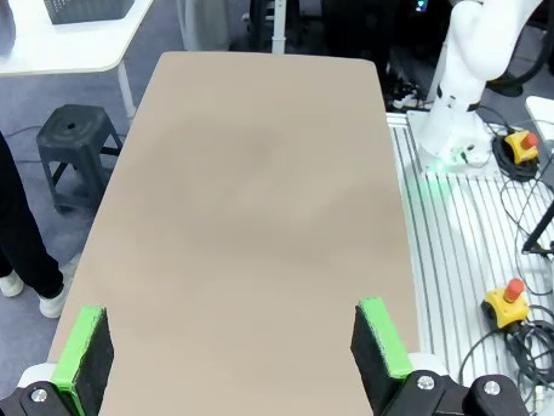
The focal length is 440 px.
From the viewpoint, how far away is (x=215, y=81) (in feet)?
3.53

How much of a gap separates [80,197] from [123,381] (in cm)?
149.2

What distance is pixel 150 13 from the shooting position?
3111mm

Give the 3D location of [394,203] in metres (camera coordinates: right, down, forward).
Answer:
(0.234, -0.009, 0.854)

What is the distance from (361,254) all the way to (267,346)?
24.1cm

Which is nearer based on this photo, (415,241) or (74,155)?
(415,241)

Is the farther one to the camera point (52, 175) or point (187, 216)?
point (52, 175)

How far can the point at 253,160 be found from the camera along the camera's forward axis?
907 millimetres

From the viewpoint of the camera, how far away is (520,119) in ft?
8.14

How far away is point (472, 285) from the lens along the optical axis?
0.91 metres

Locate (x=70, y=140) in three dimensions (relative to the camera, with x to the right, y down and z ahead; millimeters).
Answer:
(-796, -263, 1565)

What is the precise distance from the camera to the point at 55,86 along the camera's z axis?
247.9 centimetres

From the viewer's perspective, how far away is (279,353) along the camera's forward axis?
65.8cm

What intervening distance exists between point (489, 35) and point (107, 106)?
7.005 feet

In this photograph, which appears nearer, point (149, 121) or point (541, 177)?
point (149, 121)

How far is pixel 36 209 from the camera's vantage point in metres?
1.90

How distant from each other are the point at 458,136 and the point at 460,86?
0.484 ft

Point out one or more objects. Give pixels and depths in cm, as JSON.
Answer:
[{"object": "beige table", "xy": [245, 199], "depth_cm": 84.2}]
